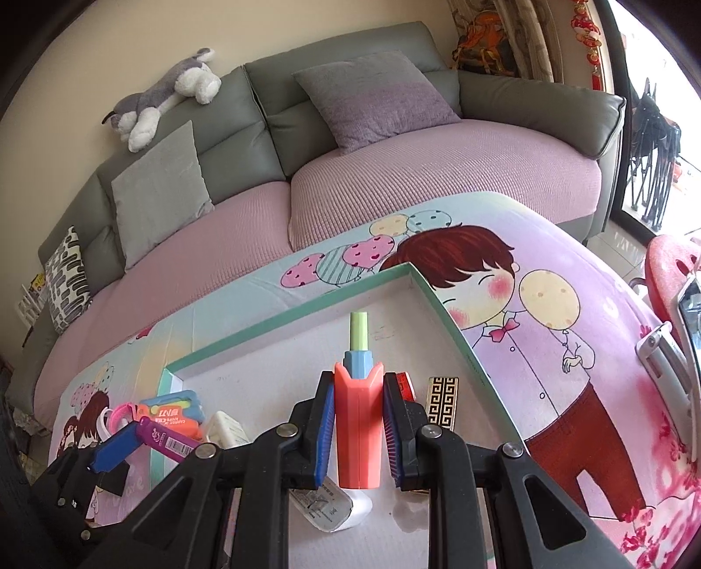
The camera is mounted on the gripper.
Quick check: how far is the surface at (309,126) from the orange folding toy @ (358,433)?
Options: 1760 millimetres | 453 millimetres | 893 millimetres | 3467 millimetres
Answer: 893 millimetres
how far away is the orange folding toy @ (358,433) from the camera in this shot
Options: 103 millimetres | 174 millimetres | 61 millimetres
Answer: 103 millimetres
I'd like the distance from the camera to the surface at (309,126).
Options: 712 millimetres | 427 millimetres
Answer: 712 millimetres
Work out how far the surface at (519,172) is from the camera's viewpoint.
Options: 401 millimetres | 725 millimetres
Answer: 401 millimetres
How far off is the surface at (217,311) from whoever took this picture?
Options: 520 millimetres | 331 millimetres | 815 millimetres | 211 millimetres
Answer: 331 millimetres
